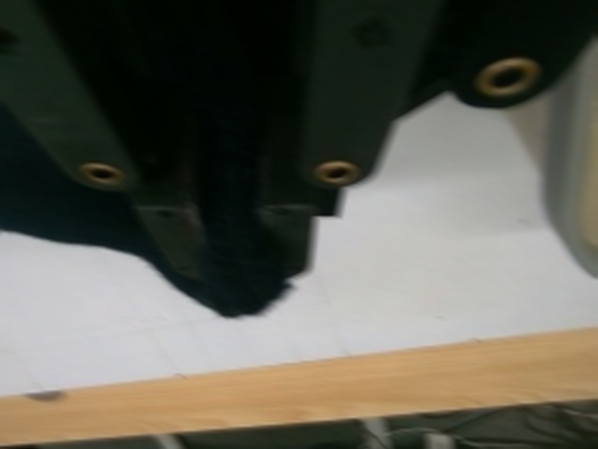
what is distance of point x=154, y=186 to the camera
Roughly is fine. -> Roughly 84 mm.
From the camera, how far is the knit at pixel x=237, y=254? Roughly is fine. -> Roughly 100 mm.
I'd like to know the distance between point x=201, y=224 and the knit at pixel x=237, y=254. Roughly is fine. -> Roughly 11 mm.
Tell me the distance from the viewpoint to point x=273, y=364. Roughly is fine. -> Roughly 318 mm.
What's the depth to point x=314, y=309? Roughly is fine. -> Roughly 283 mm.
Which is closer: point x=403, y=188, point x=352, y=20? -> Point x=352, y=20.
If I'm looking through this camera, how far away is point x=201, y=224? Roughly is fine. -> Roughly 94 mm.
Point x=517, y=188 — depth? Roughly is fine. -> Roughly 226 mm.
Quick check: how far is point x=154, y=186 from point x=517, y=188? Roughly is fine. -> Roughly 193 mm.
